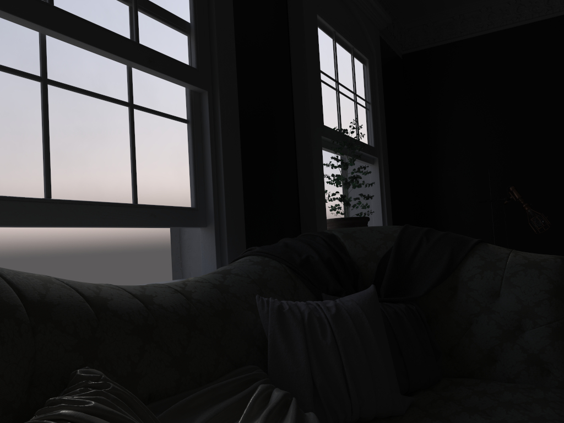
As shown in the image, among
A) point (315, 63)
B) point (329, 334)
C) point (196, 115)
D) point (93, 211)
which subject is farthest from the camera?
point (315, 63)

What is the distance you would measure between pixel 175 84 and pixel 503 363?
203cm

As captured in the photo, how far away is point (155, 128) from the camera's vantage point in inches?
91.9

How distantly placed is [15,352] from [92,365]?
210mm

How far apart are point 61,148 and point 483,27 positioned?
570cm

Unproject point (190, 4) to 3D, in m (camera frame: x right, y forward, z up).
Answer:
(-0.48, 2.55, 1.13)

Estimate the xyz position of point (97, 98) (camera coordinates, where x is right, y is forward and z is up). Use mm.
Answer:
(-773, 2049, 516)

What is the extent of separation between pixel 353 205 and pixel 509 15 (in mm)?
3659

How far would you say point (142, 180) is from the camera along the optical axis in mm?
2239

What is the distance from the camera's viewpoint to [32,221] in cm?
173

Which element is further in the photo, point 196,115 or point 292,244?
point 196,115

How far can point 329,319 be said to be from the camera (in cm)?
169

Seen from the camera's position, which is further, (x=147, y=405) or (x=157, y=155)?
(x=157, y=155)

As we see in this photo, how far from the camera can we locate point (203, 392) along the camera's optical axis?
130 cm

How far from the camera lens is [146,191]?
226 centimetres

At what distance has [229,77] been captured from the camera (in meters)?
2.72

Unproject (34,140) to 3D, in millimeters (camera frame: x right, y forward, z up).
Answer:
(-905, 1785, 294)

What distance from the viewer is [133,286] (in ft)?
5.01

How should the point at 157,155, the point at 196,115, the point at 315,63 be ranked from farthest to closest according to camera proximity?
the point at 315,63 > the point at 196,115 > the point at 157,155

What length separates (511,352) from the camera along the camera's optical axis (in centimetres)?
209

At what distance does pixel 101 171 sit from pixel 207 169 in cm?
65

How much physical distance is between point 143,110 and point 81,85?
333 mm

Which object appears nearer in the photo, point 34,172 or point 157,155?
point 34,172
